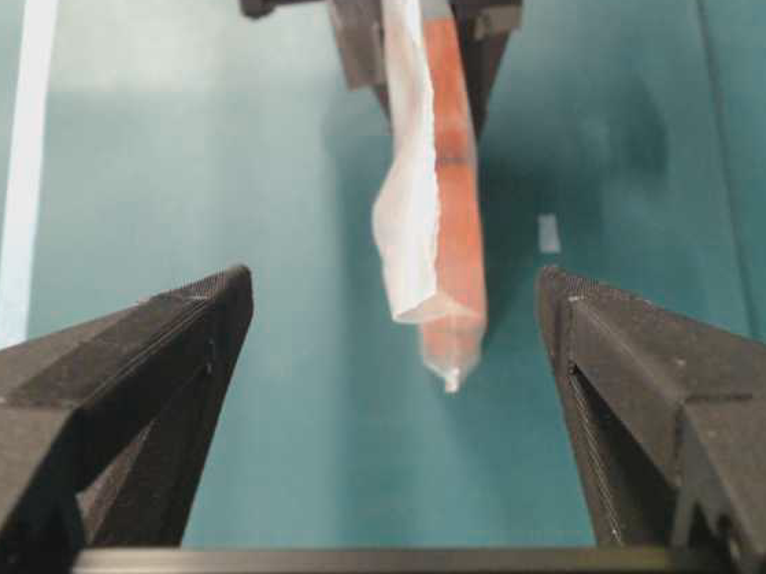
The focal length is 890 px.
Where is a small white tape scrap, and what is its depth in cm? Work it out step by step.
Pixel: (548, 232)
Edge pixels: (548, 214), (550, 253)
Size in pixels = √((550 - 548)² + (253 - 214)²) = 39 px
Actual size ≈ 1.9 cm
Distance = focal length × actual size / size in pixels = 890 × 1.9 / 39 = 43.4 cm
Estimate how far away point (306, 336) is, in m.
0.415
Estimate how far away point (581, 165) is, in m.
0.430
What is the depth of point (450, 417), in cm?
40.1
